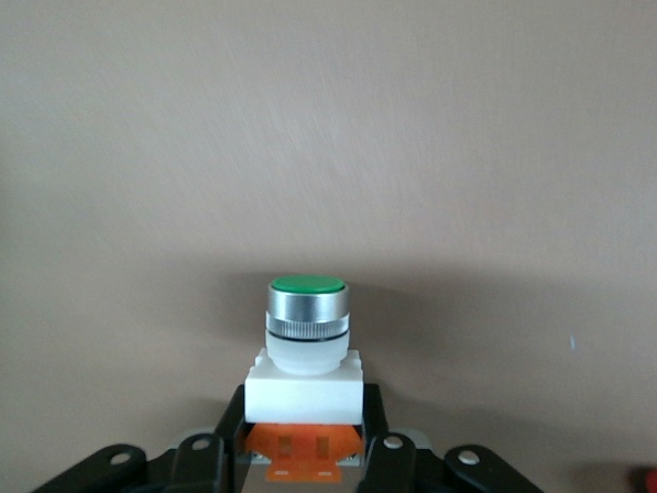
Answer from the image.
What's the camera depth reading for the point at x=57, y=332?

16.5 centimetres

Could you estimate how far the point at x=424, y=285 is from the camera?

15.8 centimetres

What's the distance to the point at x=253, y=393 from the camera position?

12.9 centimetres

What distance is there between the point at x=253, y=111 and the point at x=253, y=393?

9.8 centimetres

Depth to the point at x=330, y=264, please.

15.9 centimetres

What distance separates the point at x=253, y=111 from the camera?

15.6 centimetres

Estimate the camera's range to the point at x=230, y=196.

15.9 centimetres

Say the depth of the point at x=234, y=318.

16.2 centimetres

